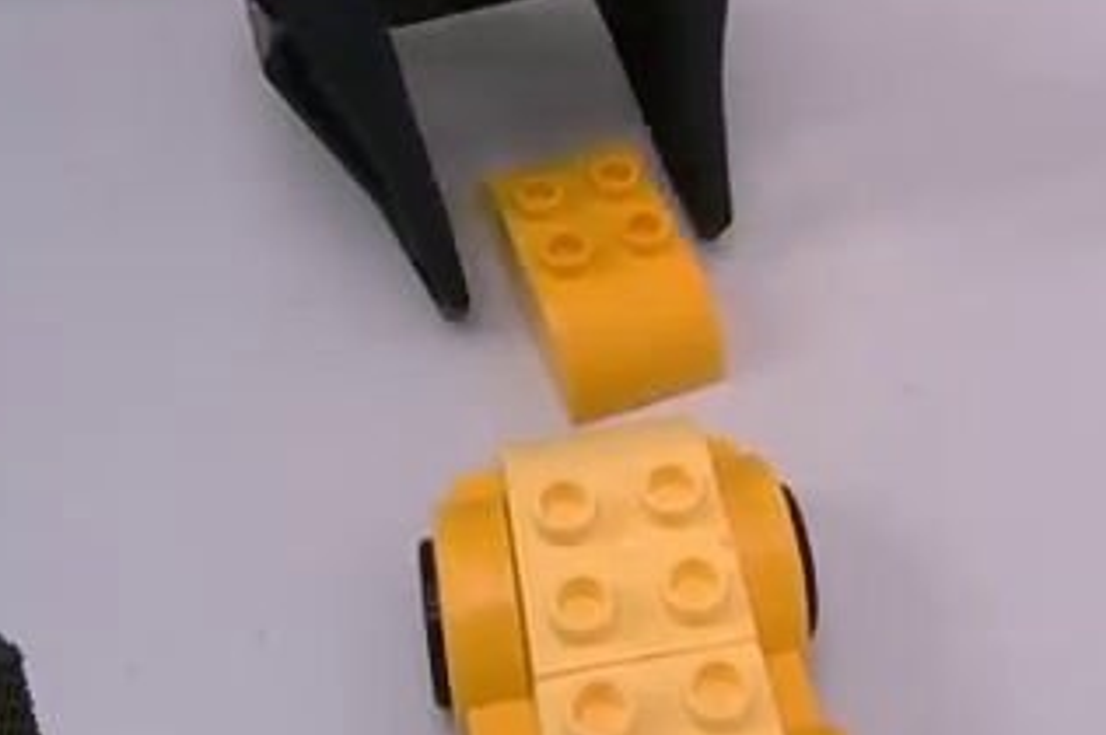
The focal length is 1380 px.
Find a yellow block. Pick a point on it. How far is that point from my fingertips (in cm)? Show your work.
Where the fingertips would meet: pixel (692, 701), depth ≈ 9.5 cm
Yellow block: pixel (614, 278), depth ≈ 26.4 cm
Ahead = object depth − fingertip depth = 26.4 − 9.5 = 16.9 cm
Right of the fingertips ≈ -1.4 cm
Down from the fingertips ≈ -1.9 cm
Straight-line distance = √(ahead² + right² + down²) = √(16.9² + (-1.4)² + (-1.9)²) = 17.1 cm
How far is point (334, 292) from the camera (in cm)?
28.2
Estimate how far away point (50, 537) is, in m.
0.241
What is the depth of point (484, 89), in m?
0.328
